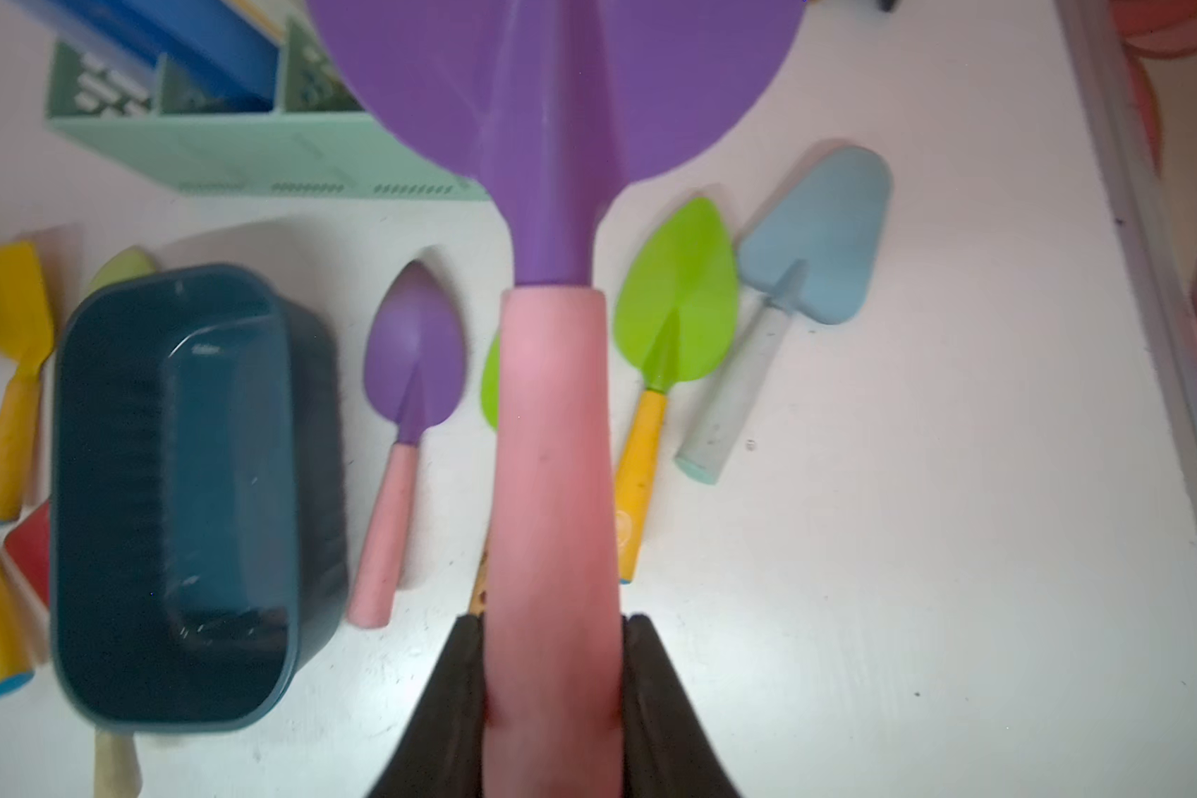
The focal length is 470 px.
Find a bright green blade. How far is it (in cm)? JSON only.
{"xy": [681, 288], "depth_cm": 29.9}
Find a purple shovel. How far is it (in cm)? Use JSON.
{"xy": [417, 349], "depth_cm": 32.2}
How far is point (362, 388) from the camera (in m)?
0.328
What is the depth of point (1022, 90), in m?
0.286
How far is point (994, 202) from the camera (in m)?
0.282
